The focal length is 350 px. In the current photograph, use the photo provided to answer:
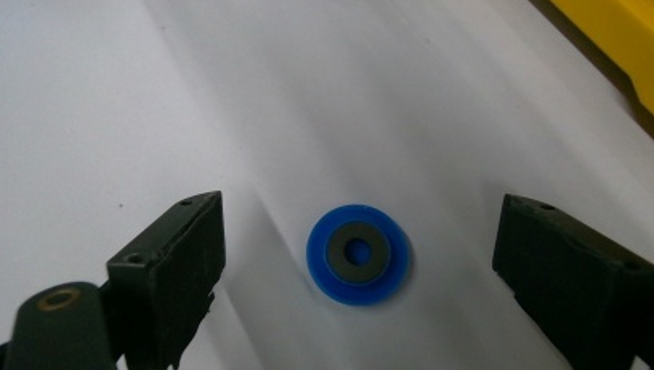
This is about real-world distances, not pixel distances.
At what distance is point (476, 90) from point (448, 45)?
0.072ft

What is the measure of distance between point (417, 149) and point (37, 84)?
0.468 feet

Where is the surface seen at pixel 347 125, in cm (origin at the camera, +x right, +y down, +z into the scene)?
(0.7, -2.1, 12.2)

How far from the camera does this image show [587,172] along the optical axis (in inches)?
4.61

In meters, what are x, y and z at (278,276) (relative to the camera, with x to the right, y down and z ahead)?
(-0.015, 0.027, 0.105)

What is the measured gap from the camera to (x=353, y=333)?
0.326ft

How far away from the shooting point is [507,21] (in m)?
0.139

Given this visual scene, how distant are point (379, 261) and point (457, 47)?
0.295 feet

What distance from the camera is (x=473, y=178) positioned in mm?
116

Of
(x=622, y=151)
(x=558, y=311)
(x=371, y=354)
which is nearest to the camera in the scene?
(x=558, y=311)

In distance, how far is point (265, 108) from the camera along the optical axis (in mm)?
125

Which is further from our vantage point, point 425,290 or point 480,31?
point 480,31

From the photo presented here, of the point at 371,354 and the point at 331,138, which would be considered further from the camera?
the point at 331,138

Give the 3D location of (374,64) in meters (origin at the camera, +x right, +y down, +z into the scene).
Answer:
(0.018, -0.045, 0.131)

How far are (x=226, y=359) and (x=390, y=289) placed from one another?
0.050m

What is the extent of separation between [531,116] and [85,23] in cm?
17.6

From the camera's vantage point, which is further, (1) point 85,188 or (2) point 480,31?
(2) point 480,31

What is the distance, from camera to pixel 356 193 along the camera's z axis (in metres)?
0.114

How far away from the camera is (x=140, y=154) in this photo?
11.9cm

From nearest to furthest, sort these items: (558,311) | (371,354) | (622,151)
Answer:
(558,311) → (371,354) → (622,151)

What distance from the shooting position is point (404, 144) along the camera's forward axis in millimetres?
120

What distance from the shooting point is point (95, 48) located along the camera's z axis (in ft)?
0.442

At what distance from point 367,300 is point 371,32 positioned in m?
0.100
